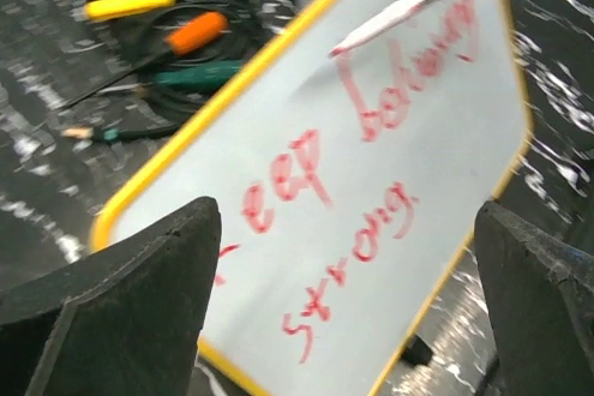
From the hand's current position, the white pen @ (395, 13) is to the right.
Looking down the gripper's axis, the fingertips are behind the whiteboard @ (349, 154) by 12.2 cm.
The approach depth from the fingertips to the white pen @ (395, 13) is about 12.5 cm.
